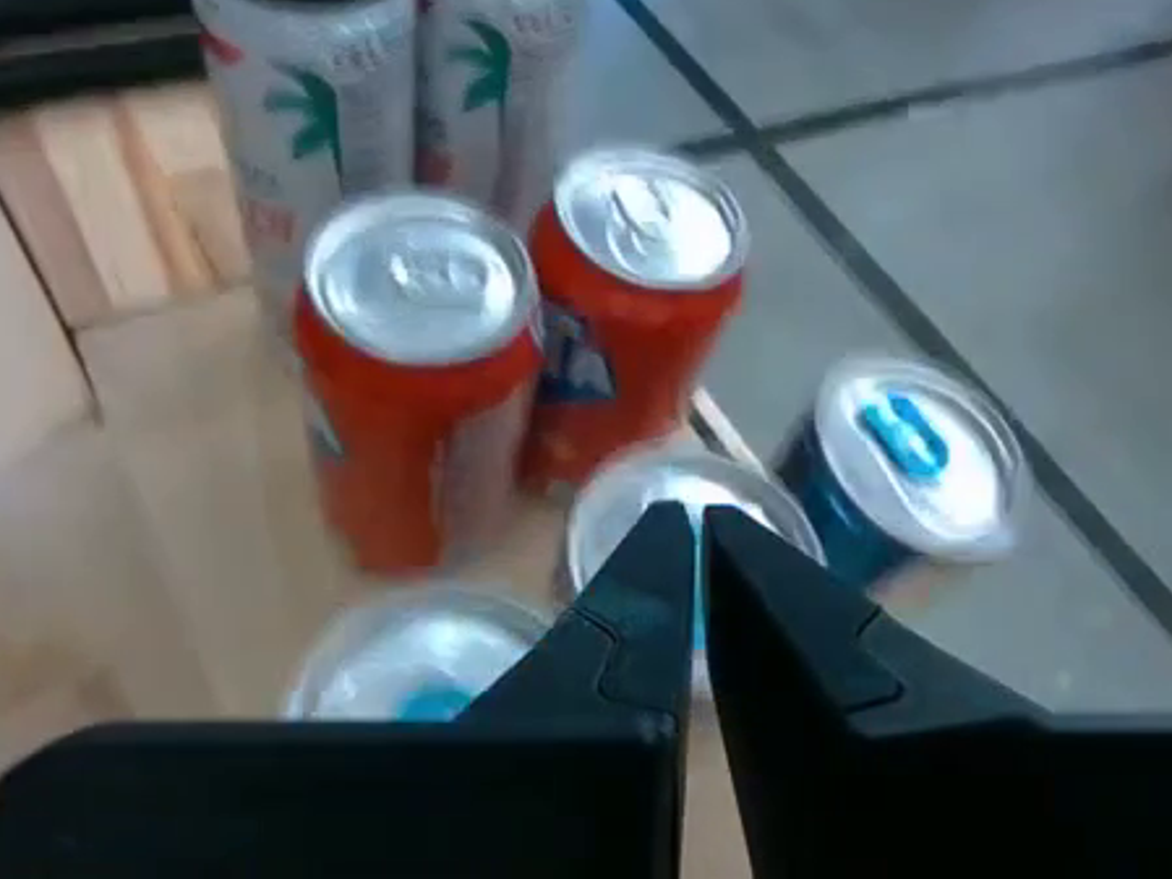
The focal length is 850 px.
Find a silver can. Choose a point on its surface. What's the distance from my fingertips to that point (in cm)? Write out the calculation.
Where the fingertips would meet: pixel (714, 544), depth ≈ 10.9 cm
Silver can: pixel (304, 3), depth ≈ 20.8 cm
Ahead = object depth - fingertip depth = 20.8 - 10.9 = 9.9 cm
Right of the fingertips ≈ -9.2 cm
Down from the fingertips ≈ -11.7 cm
Distance = √(ahead² + right² + down²) = √(9.9² + (-9.2)² + (-11.7)²) = 17.9 cm
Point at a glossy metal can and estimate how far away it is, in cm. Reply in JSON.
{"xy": [901, 470], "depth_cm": 18.9}
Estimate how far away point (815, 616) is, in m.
0.073
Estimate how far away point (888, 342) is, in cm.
165.3
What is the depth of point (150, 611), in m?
0.306
